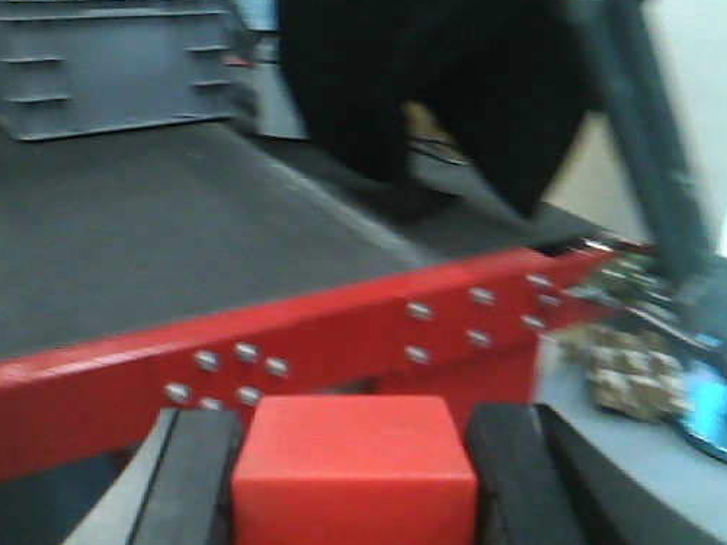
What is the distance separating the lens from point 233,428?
10.4 centimetres

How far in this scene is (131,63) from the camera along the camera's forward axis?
4.292 ft

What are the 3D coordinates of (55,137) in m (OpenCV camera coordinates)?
(-0.542, -0.239, 1.263)

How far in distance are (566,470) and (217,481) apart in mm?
44

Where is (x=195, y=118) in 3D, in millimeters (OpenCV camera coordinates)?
(-325, -300, 1389)

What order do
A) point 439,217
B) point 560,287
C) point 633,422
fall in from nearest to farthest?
1. point 560,287
2. point 439,217
3. point 633,422

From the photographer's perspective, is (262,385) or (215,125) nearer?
(262,385)

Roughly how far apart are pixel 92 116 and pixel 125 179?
0.944 ft

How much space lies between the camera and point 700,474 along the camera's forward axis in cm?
158.9

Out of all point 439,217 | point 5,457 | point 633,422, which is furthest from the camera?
point 633,422

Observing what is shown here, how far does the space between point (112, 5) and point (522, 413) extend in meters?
1.326

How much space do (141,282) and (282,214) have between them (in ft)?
0.854

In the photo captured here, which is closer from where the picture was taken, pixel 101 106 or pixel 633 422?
pixel 101 106

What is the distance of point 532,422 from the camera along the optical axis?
4.15 inches

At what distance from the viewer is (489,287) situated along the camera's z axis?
0.797m

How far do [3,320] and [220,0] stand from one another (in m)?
0.816

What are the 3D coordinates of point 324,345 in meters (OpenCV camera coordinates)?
(-0.038, 0.072, 0.716)

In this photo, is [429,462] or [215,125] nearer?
[429,462]

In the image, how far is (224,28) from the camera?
1340 millimetres

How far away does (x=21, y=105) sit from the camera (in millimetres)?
1225

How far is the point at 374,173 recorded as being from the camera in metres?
0.961

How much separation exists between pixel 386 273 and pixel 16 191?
1.816 feet

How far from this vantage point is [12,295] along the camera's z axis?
0.748m
